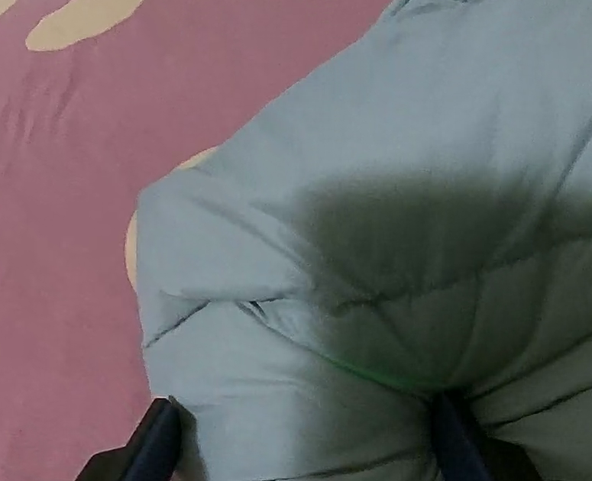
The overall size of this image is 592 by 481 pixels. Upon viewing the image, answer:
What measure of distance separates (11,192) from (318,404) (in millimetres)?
174

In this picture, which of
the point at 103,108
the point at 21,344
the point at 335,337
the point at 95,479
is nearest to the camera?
the point at 95,479

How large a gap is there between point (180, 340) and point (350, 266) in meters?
0.047

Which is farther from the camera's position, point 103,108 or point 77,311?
point 103,108

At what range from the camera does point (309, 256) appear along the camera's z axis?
0.101 meters

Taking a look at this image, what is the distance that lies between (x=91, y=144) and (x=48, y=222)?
0.144ft

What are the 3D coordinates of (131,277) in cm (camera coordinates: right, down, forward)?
(-5.4, 1.1, 14.8)

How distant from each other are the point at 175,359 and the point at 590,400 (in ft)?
0.319

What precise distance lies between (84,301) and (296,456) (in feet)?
0.307

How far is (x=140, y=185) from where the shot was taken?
174 mm

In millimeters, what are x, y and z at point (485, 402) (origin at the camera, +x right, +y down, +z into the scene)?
(42, 35, 94)

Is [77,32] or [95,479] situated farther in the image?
[77,32]

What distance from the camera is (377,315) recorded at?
0.323ft

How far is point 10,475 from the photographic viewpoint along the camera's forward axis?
111mm

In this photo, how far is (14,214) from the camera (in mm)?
179

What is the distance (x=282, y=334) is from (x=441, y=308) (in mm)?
35

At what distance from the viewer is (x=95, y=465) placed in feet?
0.261

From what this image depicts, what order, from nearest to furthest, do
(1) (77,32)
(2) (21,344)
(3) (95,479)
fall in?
1. (3) (95,479)
2. (2) (21,344)
3. (1) (77,32)

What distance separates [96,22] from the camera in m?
0.284

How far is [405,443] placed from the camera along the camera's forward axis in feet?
0.301

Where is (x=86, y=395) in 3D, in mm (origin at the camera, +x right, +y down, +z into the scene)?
(-62, 44, 125)

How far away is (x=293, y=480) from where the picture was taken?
86 millimetres

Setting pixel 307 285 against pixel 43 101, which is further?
pixel 43 101
